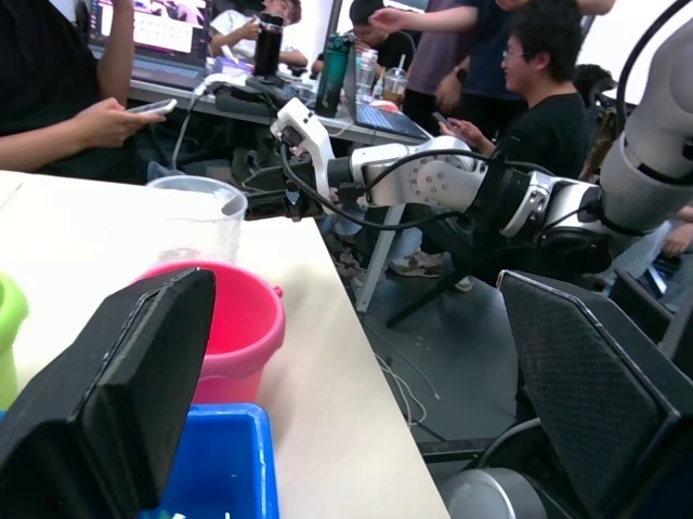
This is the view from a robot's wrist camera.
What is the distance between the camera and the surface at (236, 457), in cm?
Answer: 24.0 cm
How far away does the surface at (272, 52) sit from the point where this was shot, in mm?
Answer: 1035 mm
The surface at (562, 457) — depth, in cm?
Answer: 7.8 cm
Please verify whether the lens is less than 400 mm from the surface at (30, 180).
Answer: no
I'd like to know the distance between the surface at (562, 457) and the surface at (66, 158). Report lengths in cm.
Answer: 100.3 cm
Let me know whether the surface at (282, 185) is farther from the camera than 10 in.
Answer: yes
